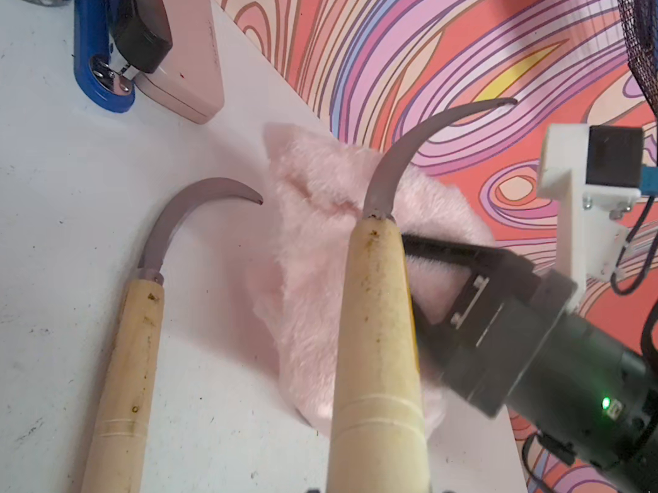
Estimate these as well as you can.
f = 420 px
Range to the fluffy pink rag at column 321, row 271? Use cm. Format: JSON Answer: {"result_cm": 23.6}
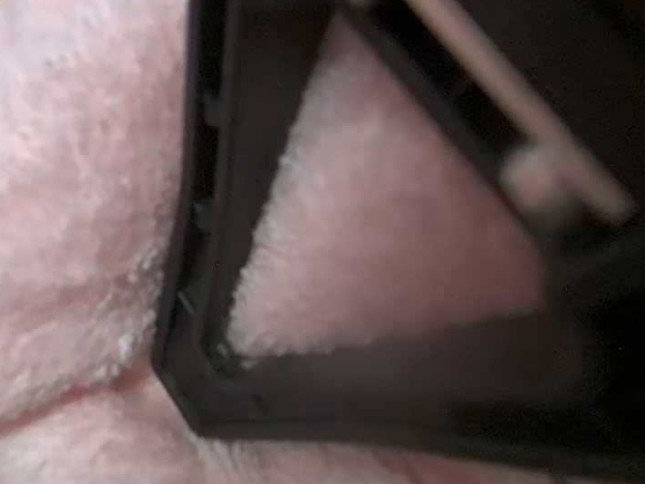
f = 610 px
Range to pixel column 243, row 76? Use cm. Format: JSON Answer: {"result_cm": 6.5}
